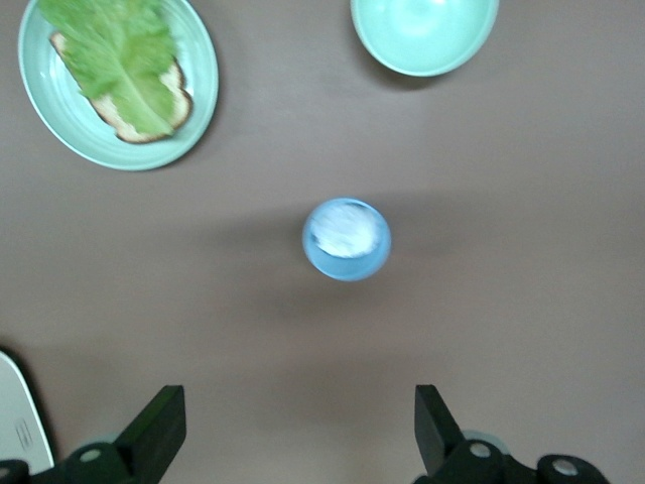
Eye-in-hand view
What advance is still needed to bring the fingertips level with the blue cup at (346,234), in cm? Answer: 27.4 cm
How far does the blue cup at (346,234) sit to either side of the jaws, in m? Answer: right: 0.032 m
